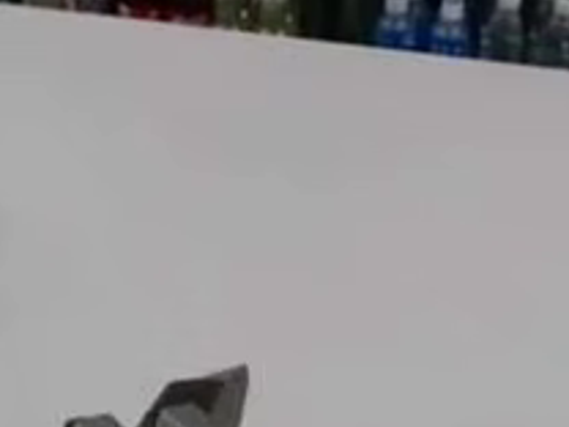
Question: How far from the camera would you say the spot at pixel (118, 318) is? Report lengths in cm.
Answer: 37.4 cm

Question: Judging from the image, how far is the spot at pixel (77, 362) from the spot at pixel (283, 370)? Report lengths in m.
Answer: 0.076 m

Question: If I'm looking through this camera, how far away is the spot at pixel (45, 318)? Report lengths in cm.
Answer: 37.4 cm

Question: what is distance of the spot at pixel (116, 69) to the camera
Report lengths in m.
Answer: 0.561 m

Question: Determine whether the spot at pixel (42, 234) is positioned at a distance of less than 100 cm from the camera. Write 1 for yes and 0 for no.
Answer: 1

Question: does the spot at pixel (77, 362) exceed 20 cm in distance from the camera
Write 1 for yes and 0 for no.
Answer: 1

